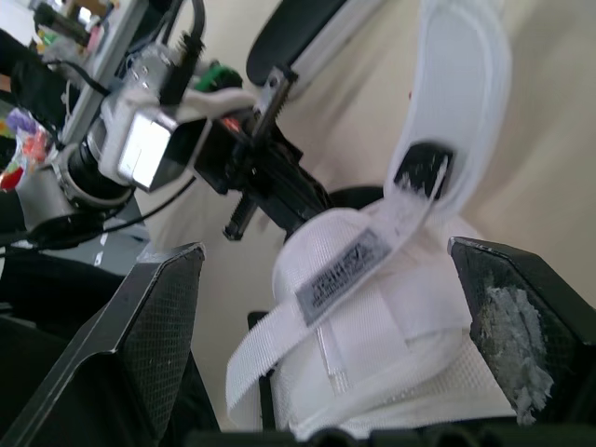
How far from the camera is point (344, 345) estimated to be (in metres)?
0.13

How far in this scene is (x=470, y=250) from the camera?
3.68 inches

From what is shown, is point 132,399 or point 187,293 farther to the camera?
point 187,293

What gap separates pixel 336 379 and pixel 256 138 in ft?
0.46

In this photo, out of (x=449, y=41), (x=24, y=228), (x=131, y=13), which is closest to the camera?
(x=449, y=41)

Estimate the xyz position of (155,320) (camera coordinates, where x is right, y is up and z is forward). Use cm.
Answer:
(-2.8, -1.8, 7.1)

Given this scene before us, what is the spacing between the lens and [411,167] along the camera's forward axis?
0.436ft

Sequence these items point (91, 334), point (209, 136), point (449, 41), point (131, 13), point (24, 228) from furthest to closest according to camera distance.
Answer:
point (131, 13) > point (24, 228) > point (209, 136) > point (449, 41) > point (91, 334)

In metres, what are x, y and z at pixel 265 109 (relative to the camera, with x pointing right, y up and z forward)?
(-0.019, 0.066, 0.204)

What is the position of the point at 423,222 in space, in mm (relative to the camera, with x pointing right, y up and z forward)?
(43, 1, 128)

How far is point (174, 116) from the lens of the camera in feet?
0.56

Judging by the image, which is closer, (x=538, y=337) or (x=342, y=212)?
(x=538, y=337)

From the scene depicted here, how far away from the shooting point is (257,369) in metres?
0.14

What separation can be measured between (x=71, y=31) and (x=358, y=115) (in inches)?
59.93

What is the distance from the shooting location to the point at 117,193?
0.33m

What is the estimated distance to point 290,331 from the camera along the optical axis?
0.469 feet

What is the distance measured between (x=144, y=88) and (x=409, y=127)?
0.12 meters

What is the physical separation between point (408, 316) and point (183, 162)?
144 mm

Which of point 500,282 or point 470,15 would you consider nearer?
point 500,282

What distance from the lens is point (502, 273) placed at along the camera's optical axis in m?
0.08

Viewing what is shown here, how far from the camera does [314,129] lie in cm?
28.4

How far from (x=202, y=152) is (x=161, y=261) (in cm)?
14.2

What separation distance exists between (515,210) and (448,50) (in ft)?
0.28
